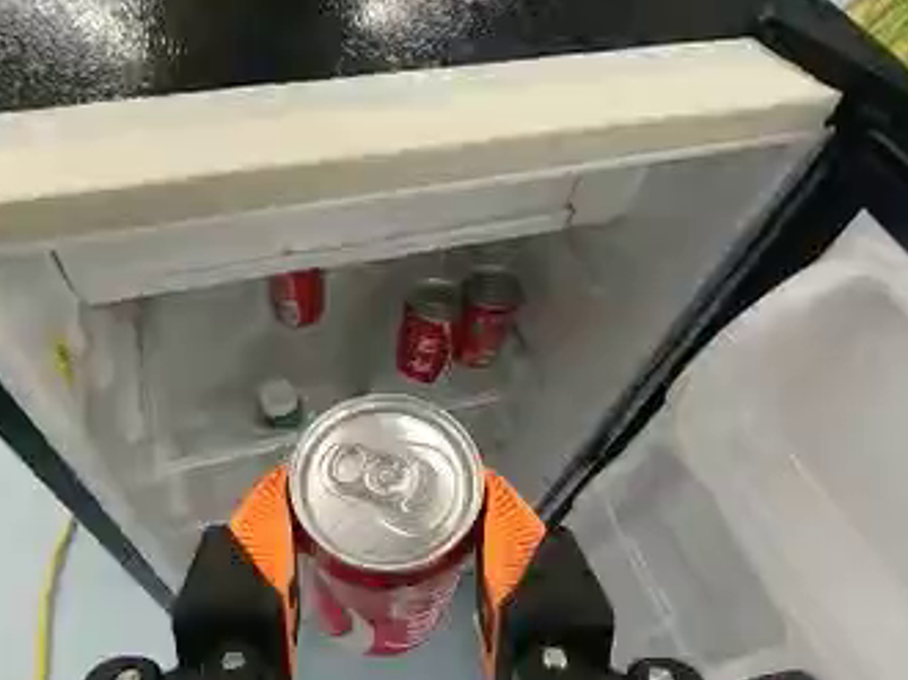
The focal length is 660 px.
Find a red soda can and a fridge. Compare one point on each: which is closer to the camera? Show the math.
Red soda can: at (493, 290), depth ≈ 62.2 cm
Fridge: at (843, 441), depth ≈ 35.8 cm
Depths: 35.8 < 62.2
Answer: fridge
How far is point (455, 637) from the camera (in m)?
0.940
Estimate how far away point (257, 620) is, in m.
0.137
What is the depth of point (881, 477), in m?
0.344
